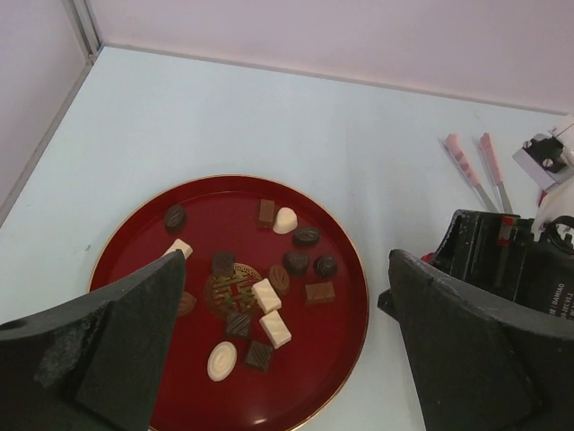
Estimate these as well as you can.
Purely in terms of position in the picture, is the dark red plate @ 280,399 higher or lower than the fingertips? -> Lower.
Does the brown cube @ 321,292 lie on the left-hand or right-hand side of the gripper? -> Right.
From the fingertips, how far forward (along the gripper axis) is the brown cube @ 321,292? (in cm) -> 10.6 cm.
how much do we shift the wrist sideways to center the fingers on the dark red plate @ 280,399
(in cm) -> 0.8 cm to the left.
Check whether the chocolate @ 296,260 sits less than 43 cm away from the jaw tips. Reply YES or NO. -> YES.
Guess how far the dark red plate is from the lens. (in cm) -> 34.8 cm.
